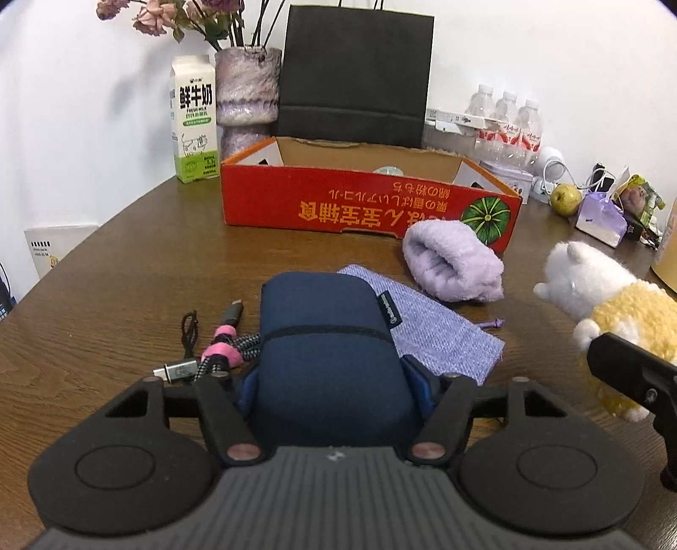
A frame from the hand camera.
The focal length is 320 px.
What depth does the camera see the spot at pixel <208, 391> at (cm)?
8.6
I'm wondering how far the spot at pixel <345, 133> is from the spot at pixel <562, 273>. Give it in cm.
44.4
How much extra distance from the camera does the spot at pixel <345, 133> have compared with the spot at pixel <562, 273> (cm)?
34.3
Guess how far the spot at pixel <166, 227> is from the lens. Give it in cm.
33.2
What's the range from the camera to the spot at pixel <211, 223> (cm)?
34.2
